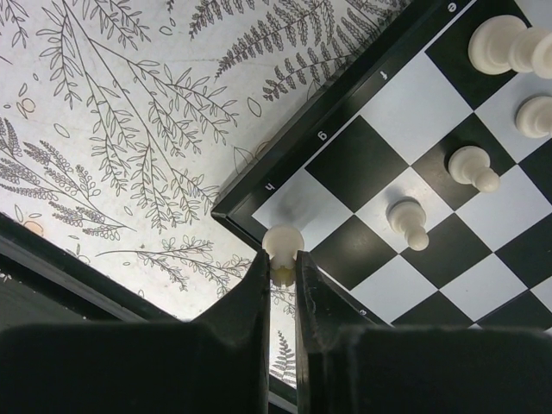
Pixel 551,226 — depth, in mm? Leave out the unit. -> 164
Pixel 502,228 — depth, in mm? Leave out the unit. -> 166
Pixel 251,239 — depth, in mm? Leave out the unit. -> 175
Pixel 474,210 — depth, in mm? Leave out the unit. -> 162
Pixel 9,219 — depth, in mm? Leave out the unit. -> 197
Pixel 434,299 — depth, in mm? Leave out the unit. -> 187
